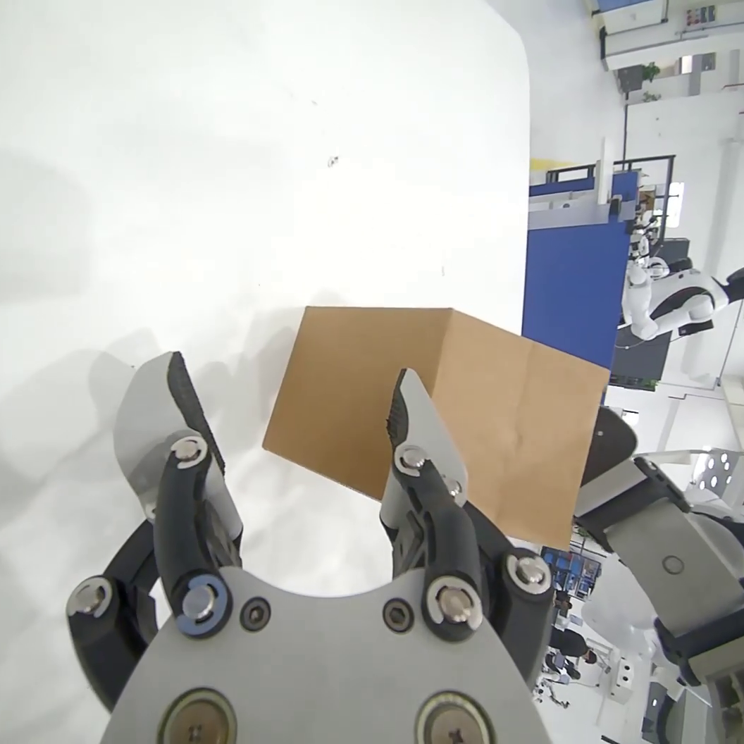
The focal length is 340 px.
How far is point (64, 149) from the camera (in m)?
0.095
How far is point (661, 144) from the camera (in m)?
4.549
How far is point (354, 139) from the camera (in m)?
0.192
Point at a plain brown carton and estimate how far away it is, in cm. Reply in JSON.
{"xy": [518, 404], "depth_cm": 13.5}
